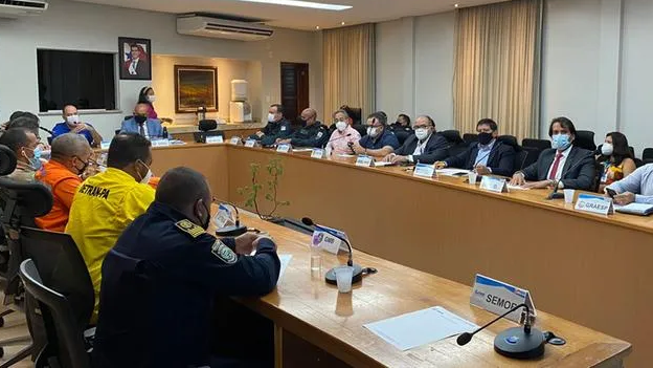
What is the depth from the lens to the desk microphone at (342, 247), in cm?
213.1
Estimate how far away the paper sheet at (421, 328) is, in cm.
167.7
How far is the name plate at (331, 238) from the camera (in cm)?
244.7
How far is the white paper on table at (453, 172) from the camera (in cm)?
441.4
